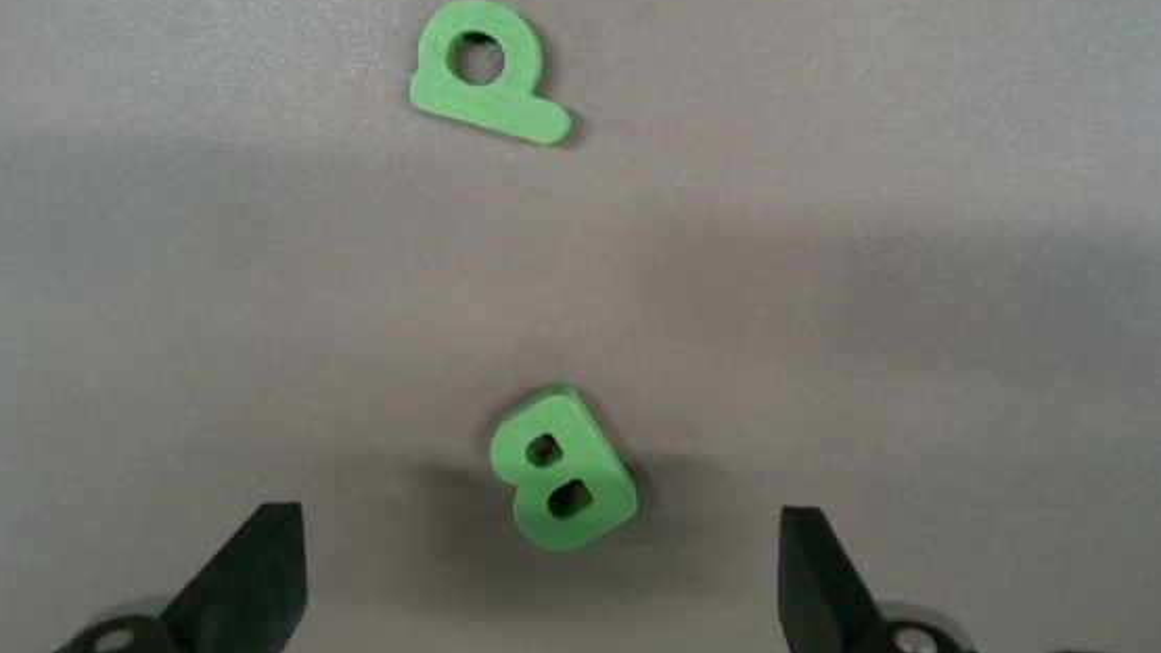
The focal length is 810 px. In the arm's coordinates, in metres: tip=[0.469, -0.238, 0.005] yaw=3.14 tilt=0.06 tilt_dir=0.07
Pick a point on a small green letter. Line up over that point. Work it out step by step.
Small green letter: pixel (574, 486)
Going straight down, the gripper lands at: (545, 537)
Offset right in the picture: about 0.006 m
Offset up in the picture: about 0.009 m
Picture right, in the arm's axes = (cos(yaw), sin(yaw)) = (cos(3.14), sin(3.14)) = (-1.000, 0.002)
Picture up, in the arm's axes = (-sin(yaw), cos(yaw)) = (-0.002, -1.000)
Move = offset right * picture right + offset up * picture up = 0.006 * (-1.000, 0.002) + 0.009 * (-0.002, -1.000) = (-0.006, -0.009) m
New position = tip + move = (0.469, -0.238) + (-0.006, -0.009) = (0.463, -0.247) m
Distance to move = sqrt((-0.006)^2 + (-0.009)^2) = 0.011 m
Lined up to begin with (within 0.02 m)? 0.011 < 0.02, so yes
